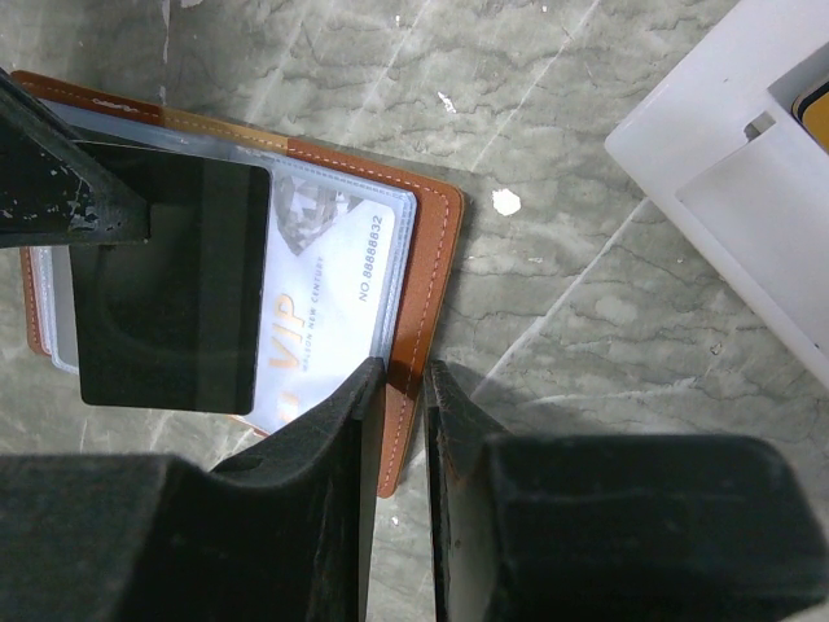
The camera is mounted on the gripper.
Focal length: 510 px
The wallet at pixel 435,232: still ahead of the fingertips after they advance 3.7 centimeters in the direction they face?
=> No.
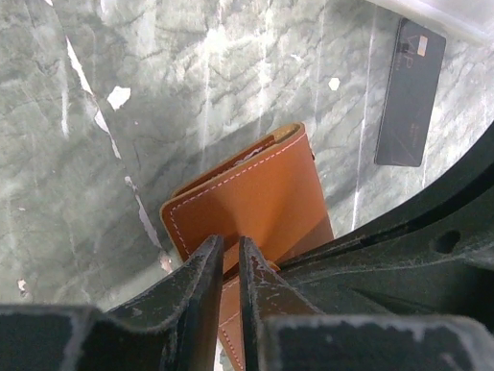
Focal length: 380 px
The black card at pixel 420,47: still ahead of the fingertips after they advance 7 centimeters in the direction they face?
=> Yes.
